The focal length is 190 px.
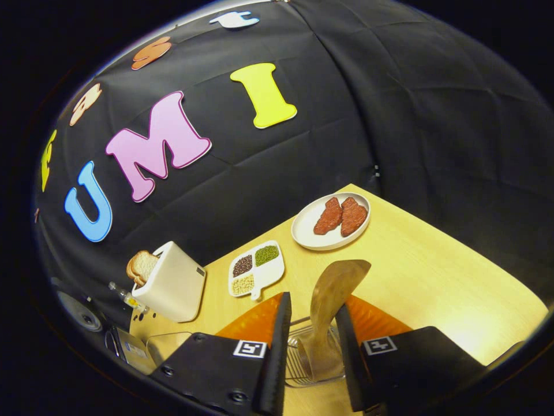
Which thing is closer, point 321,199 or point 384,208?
point 384,208

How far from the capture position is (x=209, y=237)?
641 mm

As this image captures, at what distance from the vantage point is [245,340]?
0.068 m

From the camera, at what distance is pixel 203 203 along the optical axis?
0.601 metres

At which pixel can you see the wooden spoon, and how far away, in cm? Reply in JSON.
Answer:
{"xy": [330, 301], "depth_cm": 10.5}

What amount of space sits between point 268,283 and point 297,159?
0.478 meters

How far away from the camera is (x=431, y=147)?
44.8 cm

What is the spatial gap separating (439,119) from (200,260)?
3.426 feet

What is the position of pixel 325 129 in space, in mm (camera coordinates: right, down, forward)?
(172, -341, 623)

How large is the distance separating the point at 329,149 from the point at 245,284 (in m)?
0.590

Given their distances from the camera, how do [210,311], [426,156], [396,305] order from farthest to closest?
[426,156] > [210,311] > [396,305]

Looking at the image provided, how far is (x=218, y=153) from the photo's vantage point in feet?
1.850

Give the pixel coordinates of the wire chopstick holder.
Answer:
(307, 361)

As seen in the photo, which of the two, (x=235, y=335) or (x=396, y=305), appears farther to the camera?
(x=396, y=305)

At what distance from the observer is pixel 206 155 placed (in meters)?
0.557

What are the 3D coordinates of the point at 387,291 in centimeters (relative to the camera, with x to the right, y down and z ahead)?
(16.3, 14.6, 21.7)

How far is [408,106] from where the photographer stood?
42.6 centimetres

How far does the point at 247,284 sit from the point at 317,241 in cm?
19.6

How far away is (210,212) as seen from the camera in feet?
2.019
